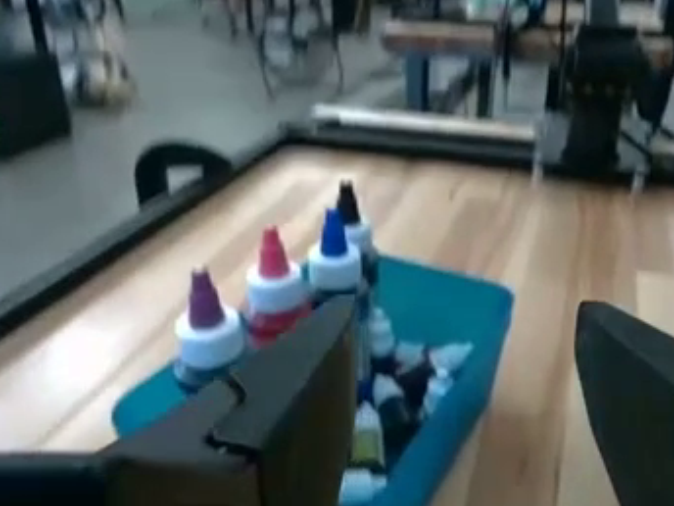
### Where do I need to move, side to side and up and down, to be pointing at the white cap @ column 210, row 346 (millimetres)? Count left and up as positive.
(+98, -82)

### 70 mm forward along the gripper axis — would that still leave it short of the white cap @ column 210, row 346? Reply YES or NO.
YES.

